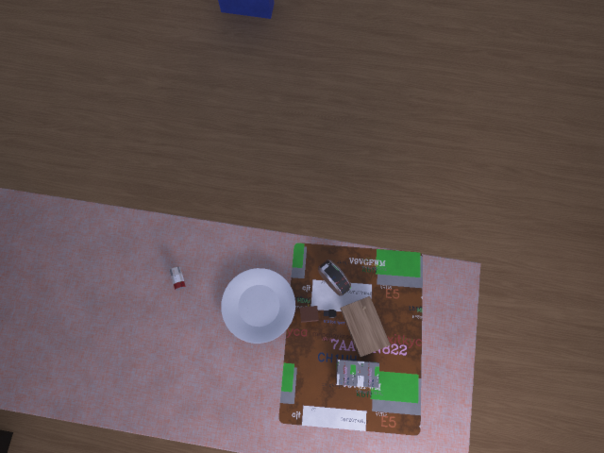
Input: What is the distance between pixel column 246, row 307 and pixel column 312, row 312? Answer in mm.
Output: 161 mm.
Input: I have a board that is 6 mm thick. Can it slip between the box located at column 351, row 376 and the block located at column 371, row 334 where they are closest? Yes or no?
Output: Yes.
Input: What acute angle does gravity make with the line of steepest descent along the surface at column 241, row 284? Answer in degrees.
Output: 67 degrees.
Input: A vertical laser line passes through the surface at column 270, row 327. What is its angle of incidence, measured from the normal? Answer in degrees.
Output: 22 degrees.
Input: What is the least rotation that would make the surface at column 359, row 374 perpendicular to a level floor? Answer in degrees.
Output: 90 degrees.
